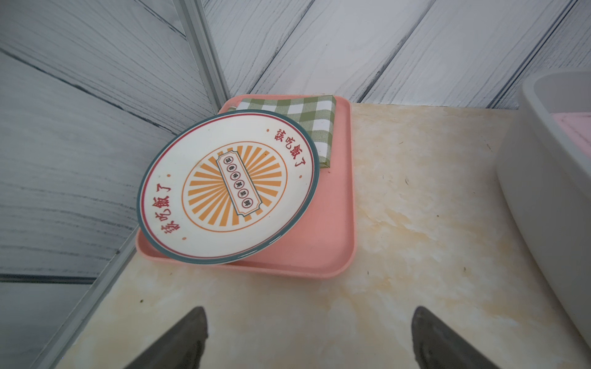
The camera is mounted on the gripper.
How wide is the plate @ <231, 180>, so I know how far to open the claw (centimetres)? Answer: 19.5 centimetres
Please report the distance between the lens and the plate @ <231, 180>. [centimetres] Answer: 24.6 centimetres
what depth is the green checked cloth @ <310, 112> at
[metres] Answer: 0.324 metres
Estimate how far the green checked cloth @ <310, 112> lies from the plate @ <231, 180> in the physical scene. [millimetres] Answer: 164 millimetres
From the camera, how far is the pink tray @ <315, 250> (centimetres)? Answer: 20.0 centimetres
